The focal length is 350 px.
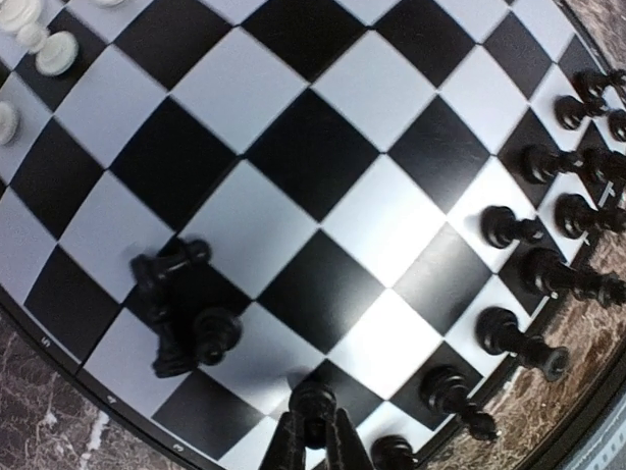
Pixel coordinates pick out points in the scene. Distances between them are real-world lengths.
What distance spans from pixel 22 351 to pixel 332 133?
0.527ft

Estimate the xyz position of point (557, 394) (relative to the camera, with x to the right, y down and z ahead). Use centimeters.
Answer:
(14.4, 9.3, 15.7)

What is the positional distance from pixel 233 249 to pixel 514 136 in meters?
0.112

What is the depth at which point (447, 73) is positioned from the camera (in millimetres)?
111

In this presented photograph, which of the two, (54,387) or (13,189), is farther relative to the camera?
(54,387)

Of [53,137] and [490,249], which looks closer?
[53,137]

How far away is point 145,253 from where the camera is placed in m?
0.103

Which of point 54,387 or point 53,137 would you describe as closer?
point 53,137

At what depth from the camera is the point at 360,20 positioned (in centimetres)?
10.5

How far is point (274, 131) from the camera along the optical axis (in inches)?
4.13

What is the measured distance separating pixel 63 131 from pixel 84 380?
0.091m

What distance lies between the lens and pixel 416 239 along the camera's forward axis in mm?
115

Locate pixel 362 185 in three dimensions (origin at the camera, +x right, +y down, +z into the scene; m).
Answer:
(0.016, -0.016, 0.110)

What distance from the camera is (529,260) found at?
12.1cm

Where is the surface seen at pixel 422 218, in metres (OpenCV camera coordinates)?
(0.037, -0.006, 0.114)

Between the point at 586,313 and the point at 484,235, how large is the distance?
110mm

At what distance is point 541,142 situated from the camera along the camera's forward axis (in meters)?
0.119

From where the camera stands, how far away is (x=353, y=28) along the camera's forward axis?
0.105 metres

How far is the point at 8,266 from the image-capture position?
0.095 m

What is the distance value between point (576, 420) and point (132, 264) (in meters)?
0.266

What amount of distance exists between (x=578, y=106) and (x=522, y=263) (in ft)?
0.233
